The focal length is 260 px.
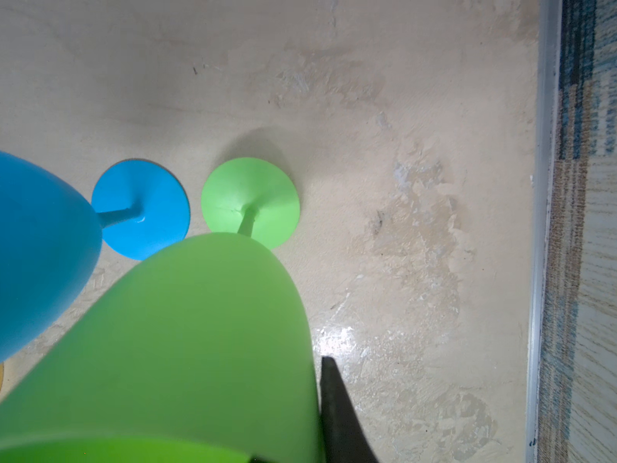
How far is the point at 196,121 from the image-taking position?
20.4 centimetres

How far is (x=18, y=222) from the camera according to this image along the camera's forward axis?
0.086m

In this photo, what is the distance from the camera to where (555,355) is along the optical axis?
29.5 centimetres

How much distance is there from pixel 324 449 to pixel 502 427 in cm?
32.1

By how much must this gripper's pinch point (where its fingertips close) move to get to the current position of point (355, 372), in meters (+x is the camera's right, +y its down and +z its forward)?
(0.044, 0.076, 0.154)

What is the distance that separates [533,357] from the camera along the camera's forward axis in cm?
31.2

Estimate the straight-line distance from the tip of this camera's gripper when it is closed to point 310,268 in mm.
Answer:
134

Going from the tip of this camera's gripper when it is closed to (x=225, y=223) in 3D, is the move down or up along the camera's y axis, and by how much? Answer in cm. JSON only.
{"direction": "up", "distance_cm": 5.5}

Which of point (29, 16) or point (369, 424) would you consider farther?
point (369, 424)

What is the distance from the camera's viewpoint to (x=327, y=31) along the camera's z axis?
0.197 metres

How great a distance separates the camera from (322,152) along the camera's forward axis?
21.2 centimetres

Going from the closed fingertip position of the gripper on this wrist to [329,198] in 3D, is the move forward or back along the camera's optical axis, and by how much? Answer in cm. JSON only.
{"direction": "forward", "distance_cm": 12.4}

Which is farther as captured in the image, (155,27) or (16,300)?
(155,27)

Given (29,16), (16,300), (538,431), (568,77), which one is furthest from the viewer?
(538,431)

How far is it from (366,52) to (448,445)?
0.360 m

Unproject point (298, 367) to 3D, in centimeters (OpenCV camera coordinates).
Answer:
(-0.3, 3.3, 6.8)

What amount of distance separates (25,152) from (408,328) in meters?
0.343

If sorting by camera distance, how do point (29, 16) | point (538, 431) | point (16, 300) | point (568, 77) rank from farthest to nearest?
point (538, 431) > point (568, 77) > point (29, 16) > point (16, 300)

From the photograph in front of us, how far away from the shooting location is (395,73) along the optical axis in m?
0.205

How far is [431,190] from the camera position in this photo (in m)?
0.222

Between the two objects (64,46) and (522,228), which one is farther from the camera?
(522,228)

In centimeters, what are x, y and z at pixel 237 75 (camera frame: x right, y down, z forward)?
(-5.4, -11.2, 19.9)

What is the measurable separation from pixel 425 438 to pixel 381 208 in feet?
0.747

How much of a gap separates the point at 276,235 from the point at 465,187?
0.548ft

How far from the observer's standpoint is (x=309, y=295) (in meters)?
0.232

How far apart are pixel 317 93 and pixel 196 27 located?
99 mm

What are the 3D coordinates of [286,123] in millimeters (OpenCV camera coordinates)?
(-17, -80, 207)
